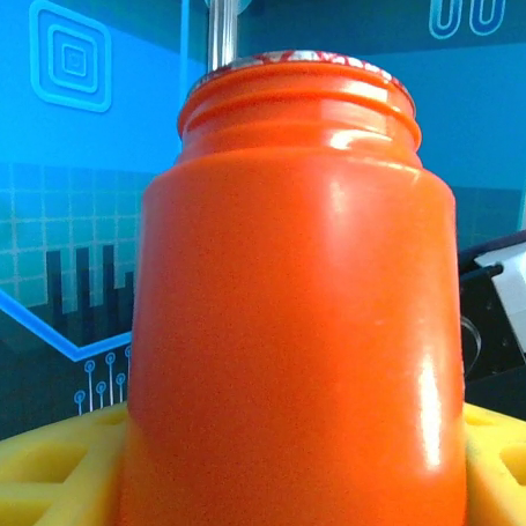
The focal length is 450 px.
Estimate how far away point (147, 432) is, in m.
0.056
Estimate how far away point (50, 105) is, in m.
0.543
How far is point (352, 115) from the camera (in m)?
0.061
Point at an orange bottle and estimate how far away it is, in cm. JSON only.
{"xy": [298, 385], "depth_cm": 5.0}
